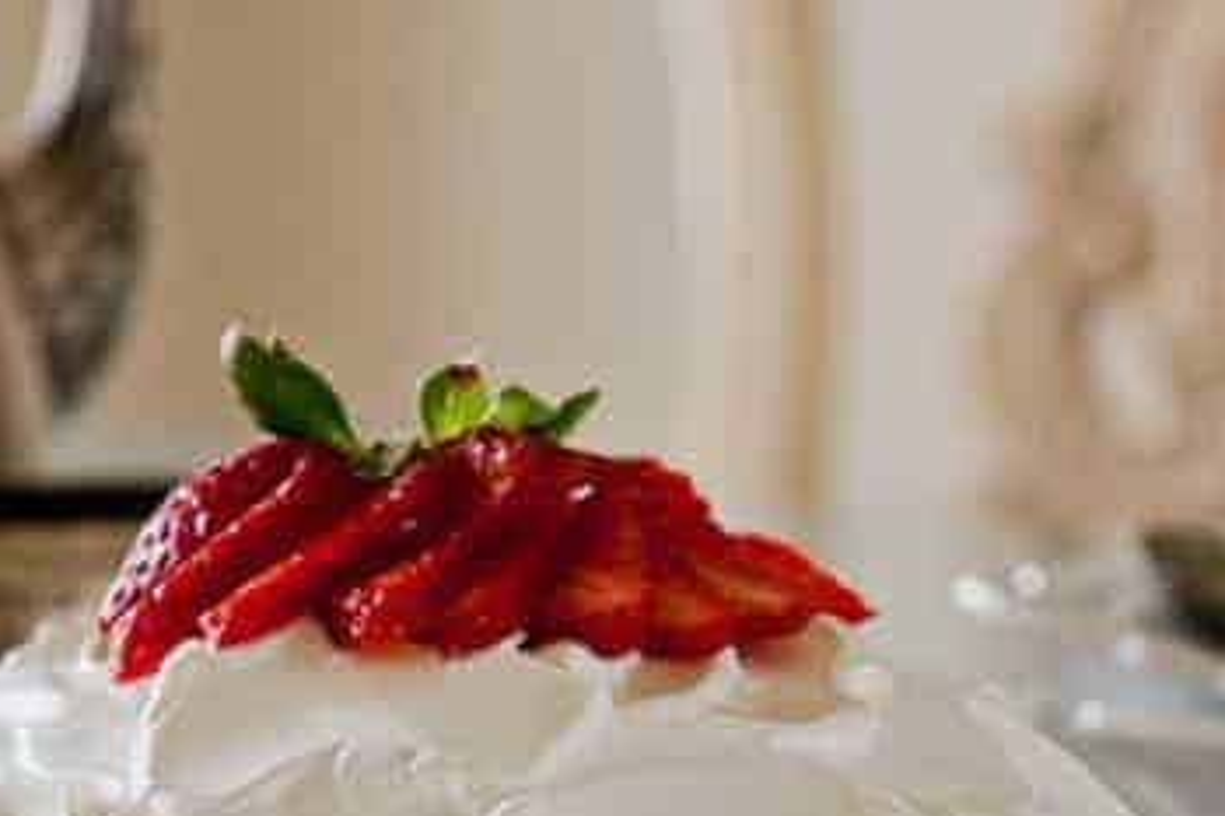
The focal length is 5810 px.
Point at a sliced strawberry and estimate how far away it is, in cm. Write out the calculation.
Location: (348, 548)
Edge pixels: (208, 635), (470, 471)
Size in pixels = √((470 − 208)² + (635 − 471)²) = 309 px
True size ≈ 4.1 cm
Distance = focal length × true size / size in pixels = 5810 × 4.1 / 309 = 77.1 cm
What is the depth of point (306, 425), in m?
0.796
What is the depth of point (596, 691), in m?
0.747
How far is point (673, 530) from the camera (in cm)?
78.0
